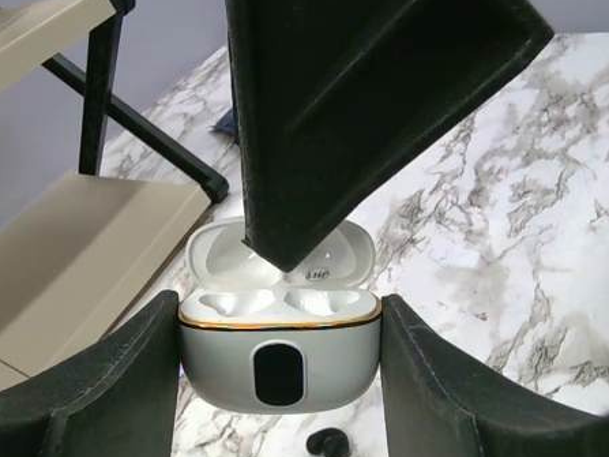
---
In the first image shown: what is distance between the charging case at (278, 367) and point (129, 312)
roughly 0.391 m
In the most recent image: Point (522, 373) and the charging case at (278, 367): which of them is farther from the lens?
point (522, 373)
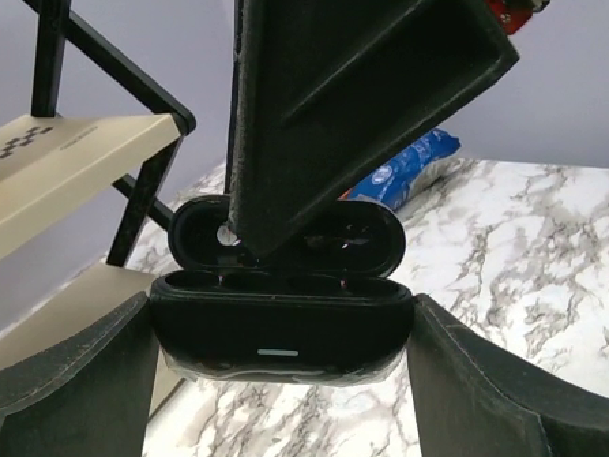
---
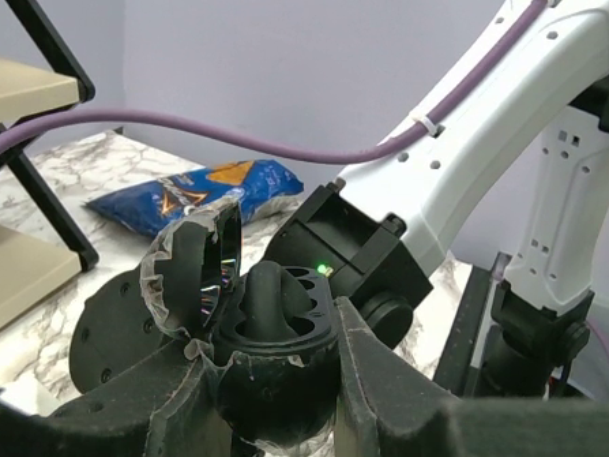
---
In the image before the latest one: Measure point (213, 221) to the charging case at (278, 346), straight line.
roughly 0.040 m
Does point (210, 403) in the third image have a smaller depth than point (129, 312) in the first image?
yes
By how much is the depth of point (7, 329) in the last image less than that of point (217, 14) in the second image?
0.378 m
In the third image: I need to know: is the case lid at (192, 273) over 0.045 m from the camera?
yes
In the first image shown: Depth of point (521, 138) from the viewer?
roughly 0.499 m
